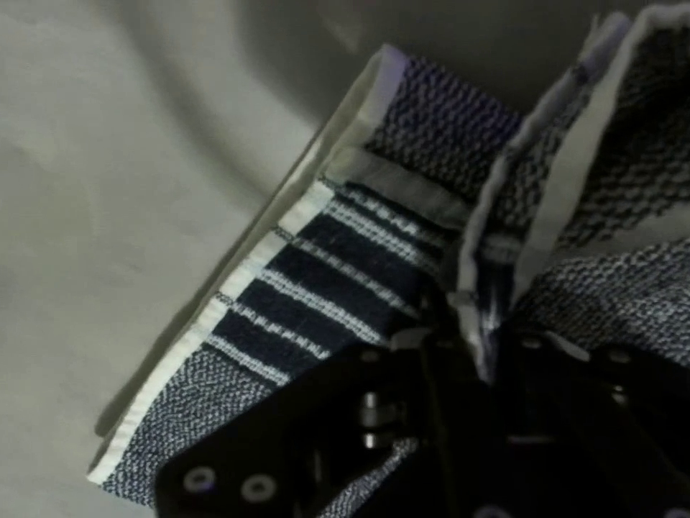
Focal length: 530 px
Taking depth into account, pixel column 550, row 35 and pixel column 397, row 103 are 2.2 in apart.
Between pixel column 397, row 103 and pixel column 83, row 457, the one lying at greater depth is pixel column 83, row 457.
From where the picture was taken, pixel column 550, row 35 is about 6.2 in away.
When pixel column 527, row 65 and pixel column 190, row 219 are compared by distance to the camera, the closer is pixel column 527, row 65.
